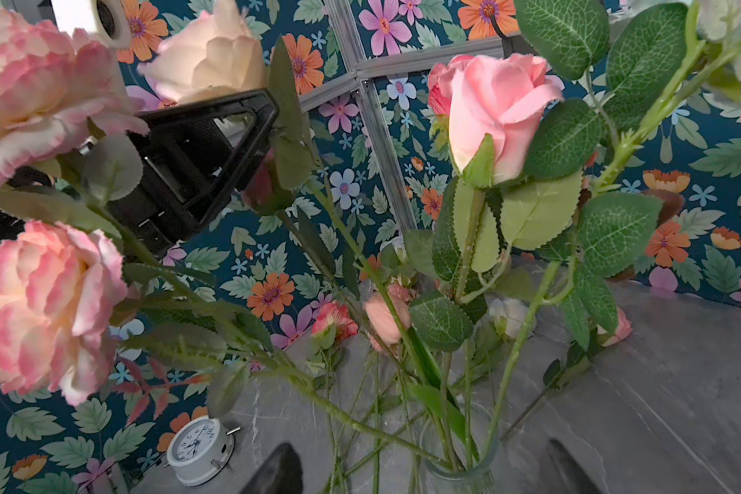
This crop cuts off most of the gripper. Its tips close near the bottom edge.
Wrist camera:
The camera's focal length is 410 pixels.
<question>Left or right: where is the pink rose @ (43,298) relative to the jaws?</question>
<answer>Left</answer>
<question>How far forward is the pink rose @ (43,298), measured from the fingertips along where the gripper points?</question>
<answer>57 mm</answer>
